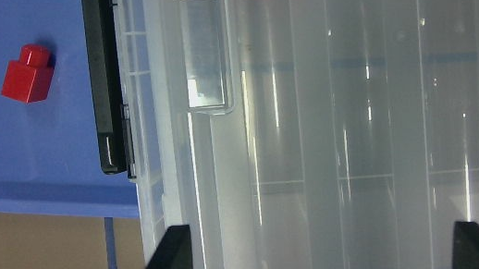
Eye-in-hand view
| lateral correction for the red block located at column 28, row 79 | left |
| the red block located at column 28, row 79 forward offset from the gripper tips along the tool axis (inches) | 11.2 |
